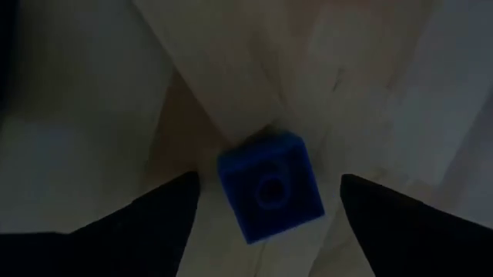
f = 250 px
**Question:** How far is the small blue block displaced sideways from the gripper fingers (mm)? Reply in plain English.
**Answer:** About 4 millimeters to the left, I think.

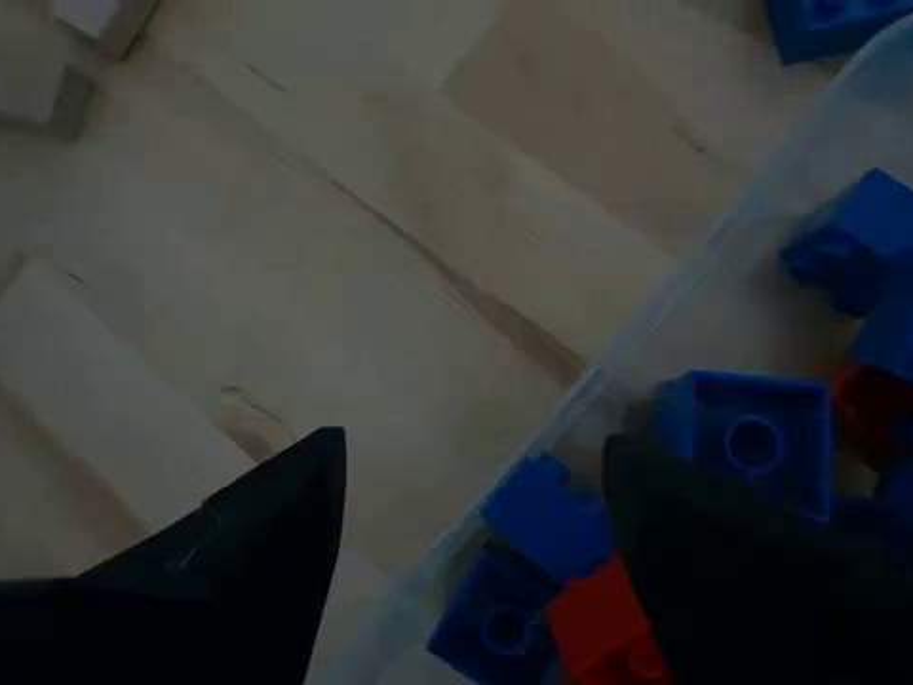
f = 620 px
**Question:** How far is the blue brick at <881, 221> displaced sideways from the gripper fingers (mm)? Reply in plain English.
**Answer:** About 109 millimeters to the right, I think.

